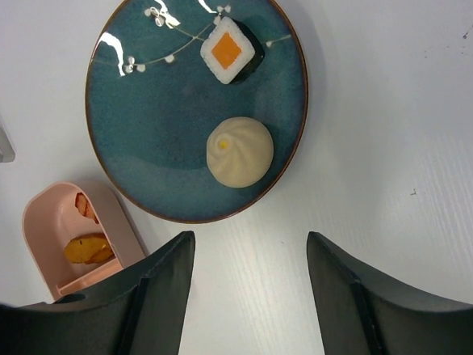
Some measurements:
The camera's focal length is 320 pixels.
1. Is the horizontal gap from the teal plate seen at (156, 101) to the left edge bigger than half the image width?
no
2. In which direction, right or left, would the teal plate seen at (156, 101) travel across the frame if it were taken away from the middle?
left
